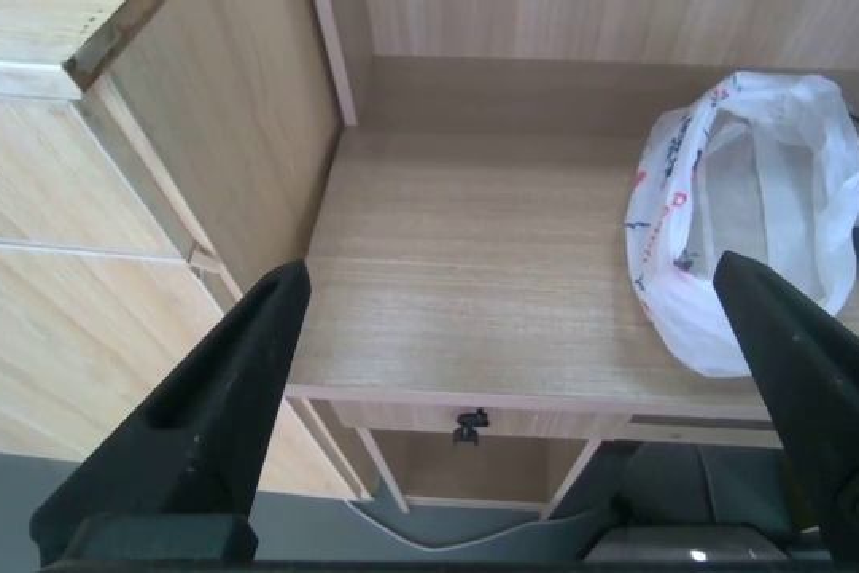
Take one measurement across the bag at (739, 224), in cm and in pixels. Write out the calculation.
True span ≈ 19.3 cm
Opposite edges: (625, 219), (849, 230)
Span in pixels = √((849 − 625)² + (230 − 219)²) = 224 px
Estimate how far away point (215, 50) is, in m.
0.35
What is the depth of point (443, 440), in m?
0.99
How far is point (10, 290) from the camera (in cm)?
42.7
